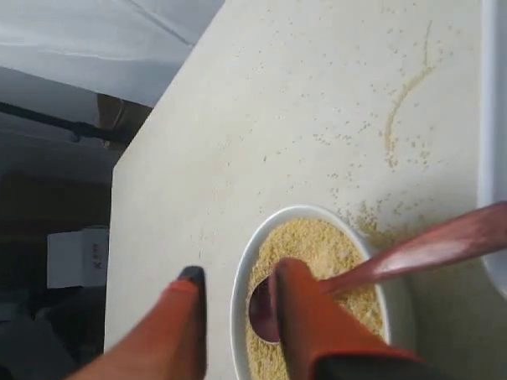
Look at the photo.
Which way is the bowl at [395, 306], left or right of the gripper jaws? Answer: For the bowl, it's right.
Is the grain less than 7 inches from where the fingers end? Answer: Yes
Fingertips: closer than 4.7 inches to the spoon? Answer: Yes
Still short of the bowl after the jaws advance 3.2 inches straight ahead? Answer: No
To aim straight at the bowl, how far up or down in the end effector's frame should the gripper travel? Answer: It's 1.6 inches down.
